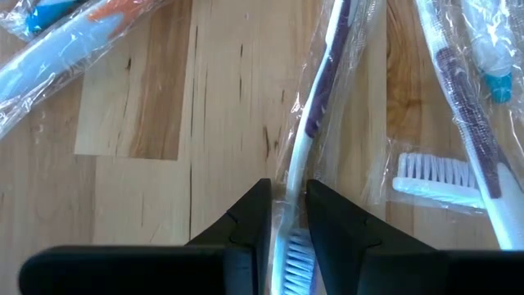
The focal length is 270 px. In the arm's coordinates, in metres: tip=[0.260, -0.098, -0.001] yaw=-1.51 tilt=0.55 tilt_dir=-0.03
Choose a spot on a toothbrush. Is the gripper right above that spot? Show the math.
Toothbrush: at (499, 187)
Going straight down, the gripper lands at: (288, 195)
Offset right in the picture ≈ 0.070 m
Offset up in the picture ≈ 0.002 m
Picture right, in the arm's axes = (cos(yaw), sin(yaw)) = (cos(-1.51), sin(-1.51)) = (0.061, -0.998)
Picture up, in the arm's axes = (-sin(yaw), cos(yaw)) = (0.998, 0.061)
Move = offset right × picture right + offset up × picture up = 0.070 × (0.061, -0.998) + 0.002 × (0.998, 0.061) = (0.006, -0.070) m
New position = tip + move = (0.260, -0.098) + (0.006, -0.070) = (0.266, -0.168) m
Distance to move = √(0.006² + (-0.070)²) = 0.070 m
Lined up (within 0.02 m)? 0.070 ≥ 0.02, so no
